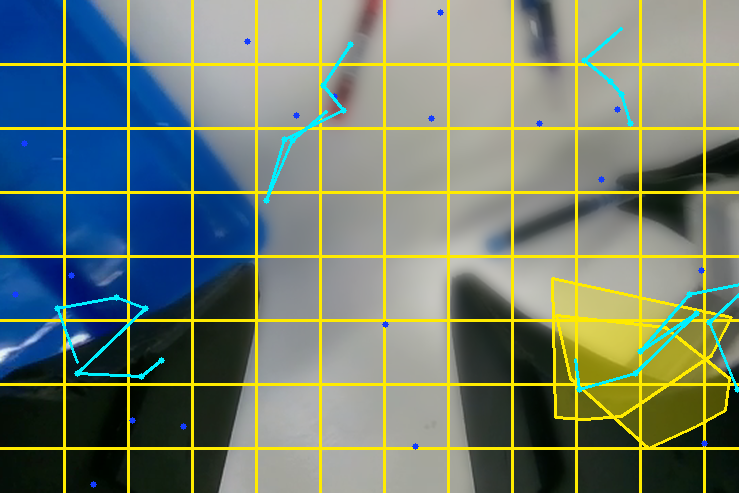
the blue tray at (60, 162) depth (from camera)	11.2 inches
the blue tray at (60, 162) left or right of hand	Left
